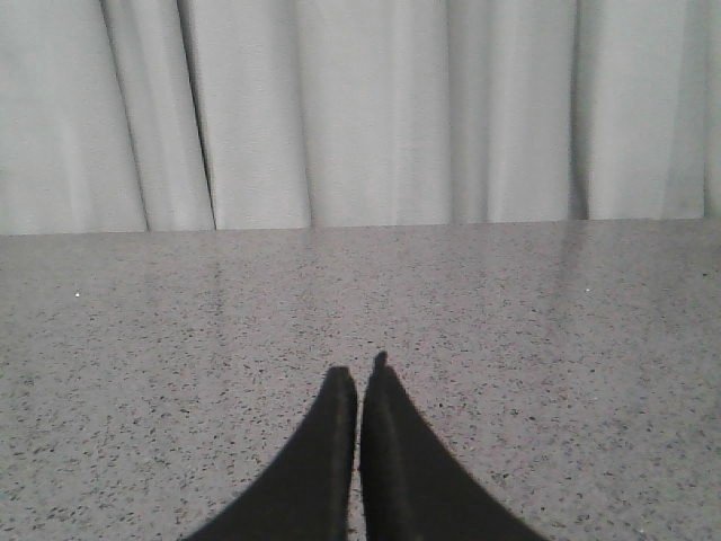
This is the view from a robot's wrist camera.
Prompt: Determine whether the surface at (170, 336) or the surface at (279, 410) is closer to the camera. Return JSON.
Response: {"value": "surface at (279, 410)"}

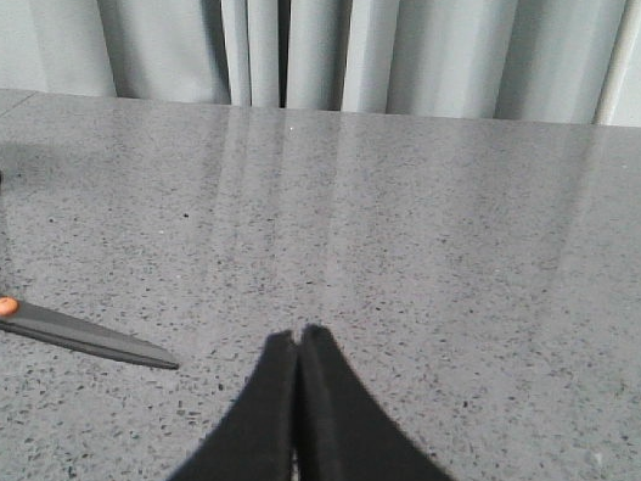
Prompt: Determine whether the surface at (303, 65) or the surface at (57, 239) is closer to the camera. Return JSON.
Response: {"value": "surface at (57, 239)"}

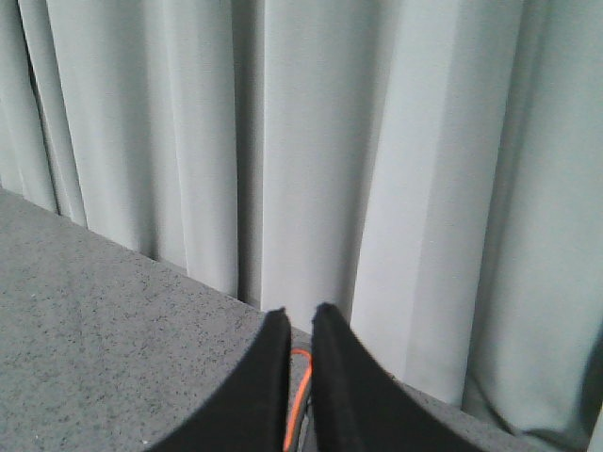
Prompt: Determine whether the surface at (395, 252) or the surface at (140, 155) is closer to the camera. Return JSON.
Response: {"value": "surface at (395, 252)"}

